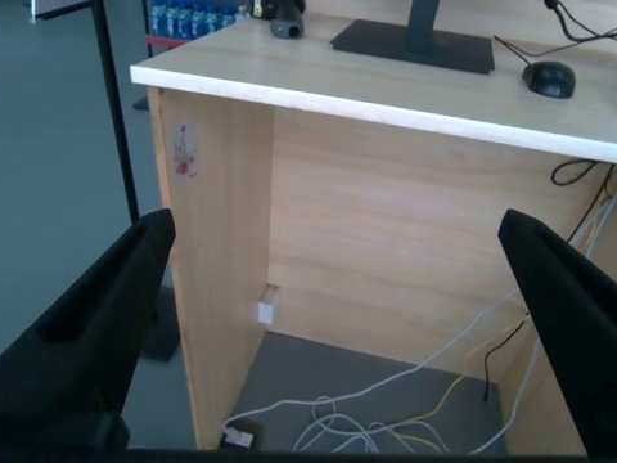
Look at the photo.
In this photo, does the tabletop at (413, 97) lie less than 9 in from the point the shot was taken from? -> no
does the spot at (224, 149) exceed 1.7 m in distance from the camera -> no
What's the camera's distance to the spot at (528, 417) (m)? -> about 1.010 m
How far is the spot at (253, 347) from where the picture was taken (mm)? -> about 1179 mm
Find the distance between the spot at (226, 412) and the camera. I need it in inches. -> about 41.7 in
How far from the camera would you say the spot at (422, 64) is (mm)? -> about 565 mm
